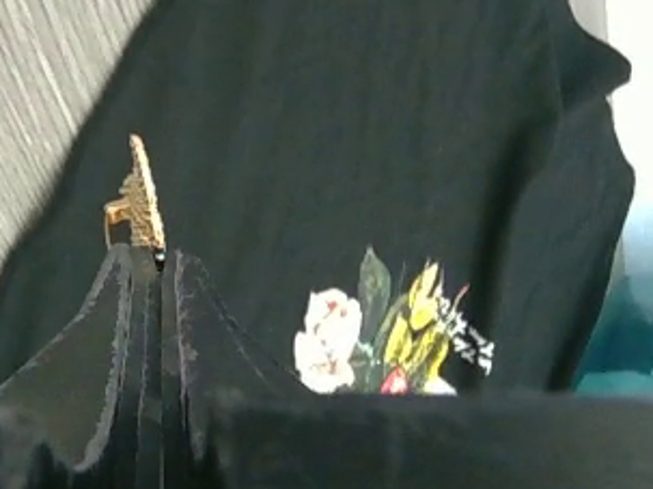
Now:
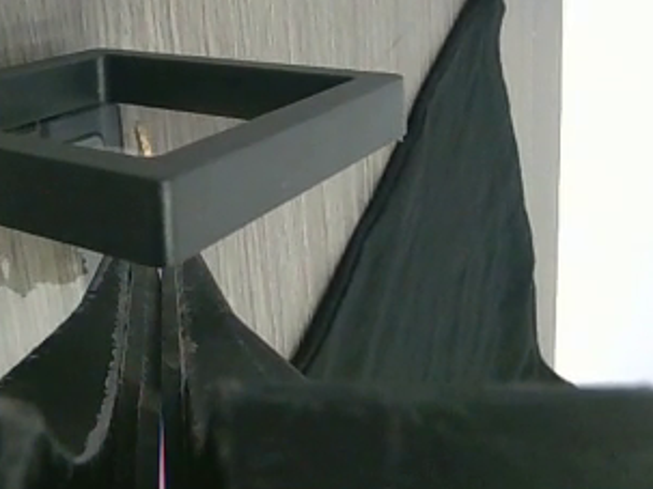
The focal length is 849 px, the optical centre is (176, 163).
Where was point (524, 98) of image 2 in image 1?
out of view
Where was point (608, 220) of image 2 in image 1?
out of view
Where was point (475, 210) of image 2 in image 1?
out of view
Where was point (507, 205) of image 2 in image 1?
out of view
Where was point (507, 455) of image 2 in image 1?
on the gripper
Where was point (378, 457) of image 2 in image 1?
on the gripper
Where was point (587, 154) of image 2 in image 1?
out of view
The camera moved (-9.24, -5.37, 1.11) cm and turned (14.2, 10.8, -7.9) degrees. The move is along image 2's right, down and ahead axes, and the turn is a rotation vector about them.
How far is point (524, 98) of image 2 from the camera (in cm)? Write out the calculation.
Same point in image 1: out of view, so can't triangulate
Depth: about 48.3 cm
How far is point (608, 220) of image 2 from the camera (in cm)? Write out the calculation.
Same point in image 1: out of view, so can't triangulate
Depth: about 59.2 cm
